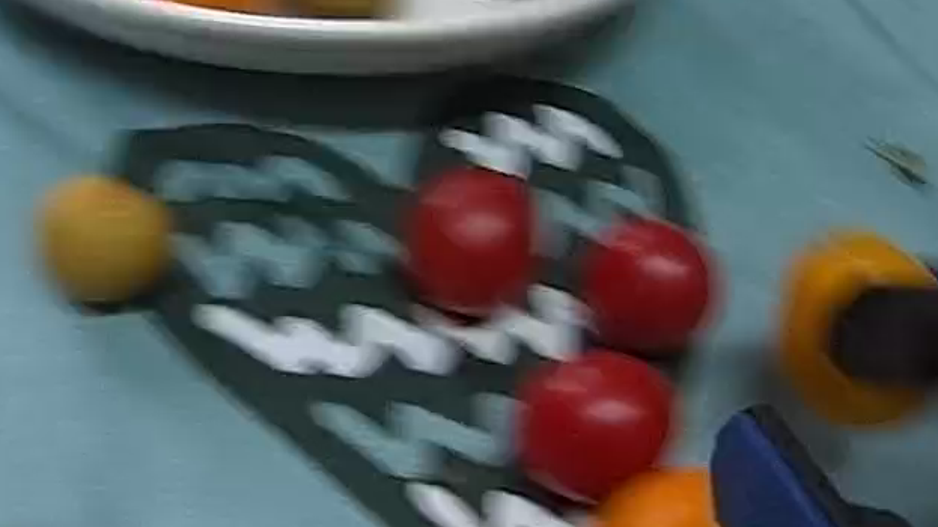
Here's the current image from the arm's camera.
### open gripper how much for the small yellow fruit at column 100, row 232?
approx. 1.0 inches

### How far away from the viewer does the small yellow fruit at column 100, row 232 sit?
approx. 7.0 inches

